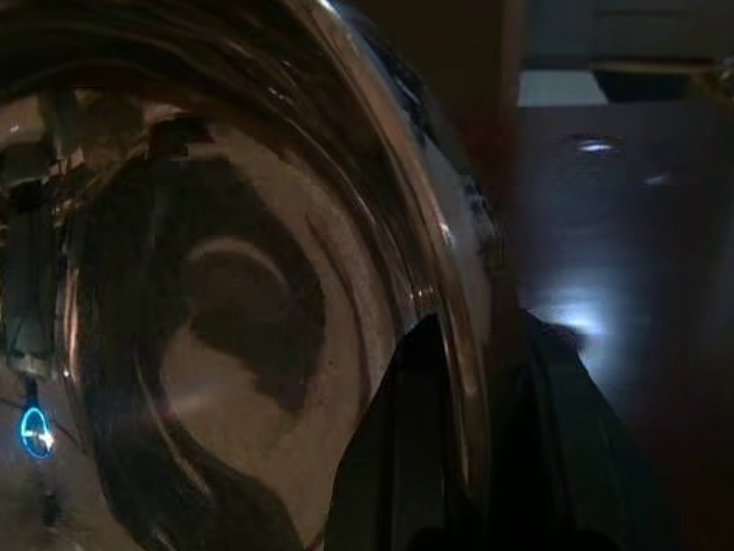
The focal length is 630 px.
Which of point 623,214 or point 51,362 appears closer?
point 51,362

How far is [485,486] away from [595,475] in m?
0.012

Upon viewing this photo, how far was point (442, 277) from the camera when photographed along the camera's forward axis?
0.069 metres

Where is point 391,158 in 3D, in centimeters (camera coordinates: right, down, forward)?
(0.3, -1.3, 6.7)

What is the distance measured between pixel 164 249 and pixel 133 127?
28 millimetres

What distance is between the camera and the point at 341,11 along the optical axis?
0.225 ft

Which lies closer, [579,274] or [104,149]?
[104,149]

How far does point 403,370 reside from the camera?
0.255 ft

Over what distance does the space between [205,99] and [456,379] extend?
85 millimetres

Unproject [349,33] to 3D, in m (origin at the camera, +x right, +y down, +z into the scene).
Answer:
(-0.002, -0.026, 0.067)

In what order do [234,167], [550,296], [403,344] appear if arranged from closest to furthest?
[403,344]
[234,167]
[550,296]

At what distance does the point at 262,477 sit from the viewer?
0.444 ft

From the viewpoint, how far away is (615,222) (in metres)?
0.470

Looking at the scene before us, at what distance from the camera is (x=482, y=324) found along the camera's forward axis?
0.072 meters

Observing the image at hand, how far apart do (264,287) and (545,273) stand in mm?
312

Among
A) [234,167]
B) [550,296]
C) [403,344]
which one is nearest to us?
[403,344]

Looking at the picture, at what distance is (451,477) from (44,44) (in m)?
0.121

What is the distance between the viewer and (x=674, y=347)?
338 millimetres

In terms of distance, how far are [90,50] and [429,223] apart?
0.099 m

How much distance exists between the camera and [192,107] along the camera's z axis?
0.130 m

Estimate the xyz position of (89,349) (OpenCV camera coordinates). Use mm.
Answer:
(-67, 18, 155)

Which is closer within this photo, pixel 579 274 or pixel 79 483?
pixel 79 483

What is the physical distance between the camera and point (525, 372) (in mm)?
77
